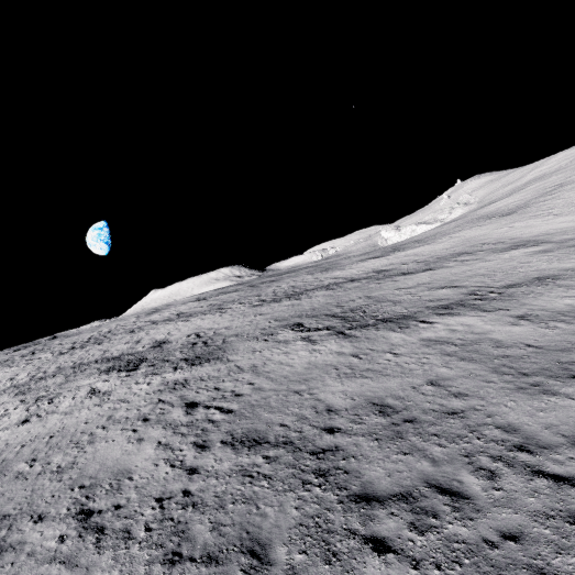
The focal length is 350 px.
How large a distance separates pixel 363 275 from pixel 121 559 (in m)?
34.0

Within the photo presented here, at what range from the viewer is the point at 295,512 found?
783cm

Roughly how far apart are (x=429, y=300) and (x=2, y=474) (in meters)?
22.1

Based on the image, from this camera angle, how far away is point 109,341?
4346 cm

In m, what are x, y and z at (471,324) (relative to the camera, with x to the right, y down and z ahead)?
(8.89, 1.82, 16.43)

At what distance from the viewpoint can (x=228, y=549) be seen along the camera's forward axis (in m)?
7.35

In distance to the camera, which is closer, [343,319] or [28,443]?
[28,443]

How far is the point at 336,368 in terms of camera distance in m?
15.1

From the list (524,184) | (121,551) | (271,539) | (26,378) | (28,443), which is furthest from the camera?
(524,184)

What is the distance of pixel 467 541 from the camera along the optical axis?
20.1 ft

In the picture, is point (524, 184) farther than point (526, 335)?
Yes

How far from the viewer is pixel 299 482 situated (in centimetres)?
875

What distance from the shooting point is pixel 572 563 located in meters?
5.34

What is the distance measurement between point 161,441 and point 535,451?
11.3 m

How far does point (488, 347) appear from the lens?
534 inches

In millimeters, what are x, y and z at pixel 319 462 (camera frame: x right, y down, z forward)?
(869, 4591, 9304)

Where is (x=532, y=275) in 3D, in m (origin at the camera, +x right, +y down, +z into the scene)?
(16.13, -0.77, 22.00)

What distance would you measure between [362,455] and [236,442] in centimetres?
415

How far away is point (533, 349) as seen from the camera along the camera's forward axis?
1261cm

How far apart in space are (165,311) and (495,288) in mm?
52728

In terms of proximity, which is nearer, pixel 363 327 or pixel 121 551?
pixel 121 551

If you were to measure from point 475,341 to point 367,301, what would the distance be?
11.8 metres

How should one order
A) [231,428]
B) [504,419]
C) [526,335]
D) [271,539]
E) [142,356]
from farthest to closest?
1. [142,356]
2. [526,335]
3. [231,428]
4. [504,419]
5. [271,539]
